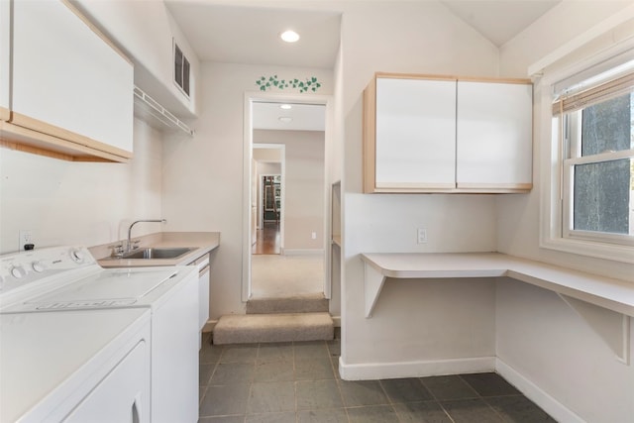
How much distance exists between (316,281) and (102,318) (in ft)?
8.89

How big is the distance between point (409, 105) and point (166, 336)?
1.81 m

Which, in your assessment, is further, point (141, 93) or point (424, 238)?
point (424, 238)

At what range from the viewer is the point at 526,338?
74.2 inches

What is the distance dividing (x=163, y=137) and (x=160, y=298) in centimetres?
209

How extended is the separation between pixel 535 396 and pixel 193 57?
366 cm

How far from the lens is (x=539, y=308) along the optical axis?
179 cm

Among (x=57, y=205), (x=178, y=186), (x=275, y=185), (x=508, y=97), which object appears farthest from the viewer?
(x=275, y=185)

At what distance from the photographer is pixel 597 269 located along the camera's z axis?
1.47 m

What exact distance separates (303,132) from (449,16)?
343 cm

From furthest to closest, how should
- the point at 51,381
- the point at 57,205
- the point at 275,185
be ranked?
the point at 275,185 → the point at 57,205 → the point at 51,381

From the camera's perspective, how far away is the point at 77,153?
141 centimetres

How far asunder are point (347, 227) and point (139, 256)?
1.60 meters

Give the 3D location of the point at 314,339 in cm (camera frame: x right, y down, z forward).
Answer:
(-2, 116, 255)

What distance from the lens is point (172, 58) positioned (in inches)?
81.0

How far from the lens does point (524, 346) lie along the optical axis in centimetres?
190

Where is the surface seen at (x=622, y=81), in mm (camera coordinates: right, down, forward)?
(1504, -638, 1386)

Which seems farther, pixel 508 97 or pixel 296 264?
pixel 296 264

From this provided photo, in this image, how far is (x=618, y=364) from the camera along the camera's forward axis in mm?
1362

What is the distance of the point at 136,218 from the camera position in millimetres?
2266

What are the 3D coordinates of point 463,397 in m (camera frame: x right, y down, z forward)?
(0.96, 1.22, 1.85)

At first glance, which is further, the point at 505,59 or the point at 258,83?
the point at 258,83

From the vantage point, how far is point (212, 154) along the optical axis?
2766 mm
